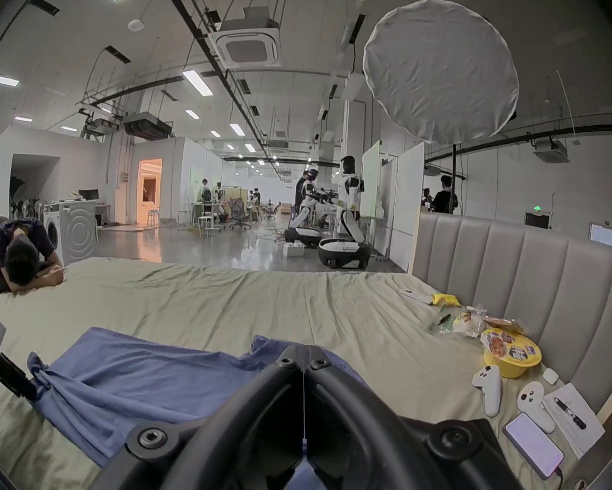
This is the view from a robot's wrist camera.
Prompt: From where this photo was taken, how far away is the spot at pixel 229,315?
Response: 23.0 inches

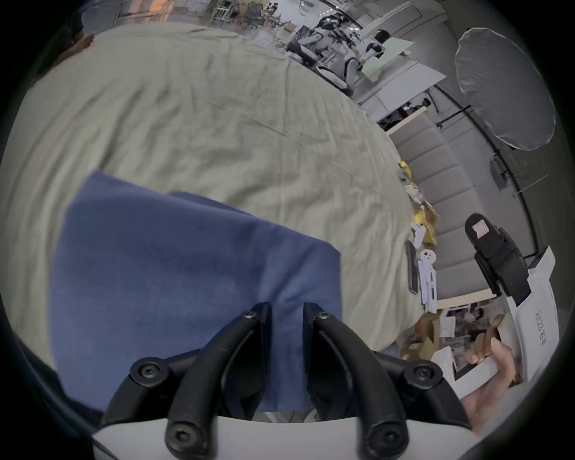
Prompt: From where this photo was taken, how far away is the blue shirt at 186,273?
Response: 4.6 inches

